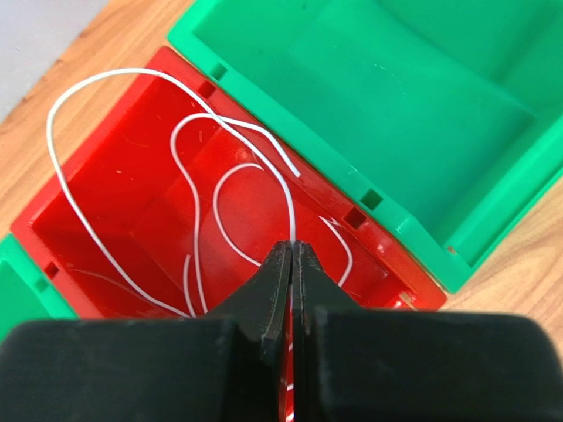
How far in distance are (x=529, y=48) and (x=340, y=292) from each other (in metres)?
0.16

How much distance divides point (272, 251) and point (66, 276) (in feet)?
0.36

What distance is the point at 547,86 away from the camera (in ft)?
0.60

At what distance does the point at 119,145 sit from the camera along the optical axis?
0.19 m

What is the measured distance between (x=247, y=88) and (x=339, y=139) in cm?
8.5

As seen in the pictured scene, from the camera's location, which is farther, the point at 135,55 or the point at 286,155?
the point at 135,55

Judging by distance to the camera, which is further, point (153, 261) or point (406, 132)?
point (153, 261)

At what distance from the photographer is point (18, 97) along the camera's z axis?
0.30m

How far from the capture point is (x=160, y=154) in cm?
22.1

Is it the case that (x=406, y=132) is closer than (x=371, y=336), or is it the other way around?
(x=371, y=336)

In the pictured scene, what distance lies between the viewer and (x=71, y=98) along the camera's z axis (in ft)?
0.94

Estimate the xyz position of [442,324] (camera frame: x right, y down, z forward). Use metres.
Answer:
(0.014, 0.010, 0.033)

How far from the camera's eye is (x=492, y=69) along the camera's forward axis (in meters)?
0.20

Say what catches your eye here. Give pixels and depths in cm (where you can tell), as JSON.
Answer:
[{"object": "green bin", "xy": [414, 106], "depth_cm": 22.5}, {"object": "white cable", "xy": [292, 222]}, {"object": "red bin", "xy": [132, 220], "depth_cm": 24.8}]

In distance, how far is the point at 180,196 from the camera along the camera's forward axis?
253 millimetres

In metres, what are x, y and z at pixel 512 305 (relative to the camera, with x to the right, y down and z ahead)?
(0.126, 0.051, 0.202)

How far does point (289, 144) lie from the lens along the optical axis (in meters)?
0.16

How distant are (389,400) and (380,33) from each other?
246 mm
